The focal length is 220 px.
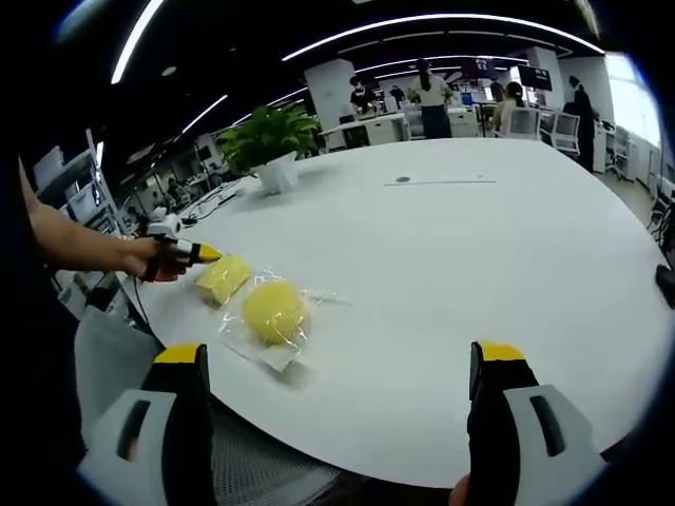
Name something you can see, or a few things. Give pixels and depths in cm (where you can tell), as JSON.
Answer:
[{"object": "grey seat", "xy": [104, 353]}, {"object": "potted plant", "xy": [271, 141], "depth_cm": 66.1}, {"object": "squarish block", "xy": [224, 277], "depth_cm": 35.0}]

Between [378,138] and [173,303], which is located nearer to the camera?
[173,303]

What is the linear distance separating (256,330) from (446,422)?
22.1 cm

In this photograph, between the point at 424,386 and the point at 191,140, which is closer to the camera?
the point at 424,386

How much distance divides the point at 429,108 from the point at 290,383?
293.0 cm

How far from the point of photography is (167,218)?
36.7 cm

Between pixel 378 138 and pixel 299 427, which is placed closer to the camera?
pixel 299 427

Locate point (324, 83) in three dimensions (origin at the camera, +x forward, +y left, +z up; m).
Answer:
(4.220, 0.352, 3.952)

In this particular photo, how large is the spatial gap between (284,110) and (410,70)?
6.09m

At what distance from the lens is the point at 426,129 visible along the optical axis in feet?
7.71

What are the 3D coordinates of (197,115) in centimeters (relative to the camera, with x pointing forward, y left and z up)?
(402.3, 358.1, 340.3)

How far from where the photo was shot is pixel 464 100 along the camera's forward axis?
3357 millimetres

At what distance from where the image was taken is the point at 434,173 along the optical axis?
585mm

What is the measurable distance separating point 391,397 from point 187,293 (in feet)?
1.49

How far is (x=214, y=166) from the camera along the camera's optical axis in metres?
4.74

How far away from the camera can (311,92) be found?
14.490ft

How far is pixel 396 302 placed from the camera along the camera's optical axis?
0.832 feet

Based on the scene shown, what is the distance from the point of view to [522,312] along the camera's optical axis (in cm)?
17.5
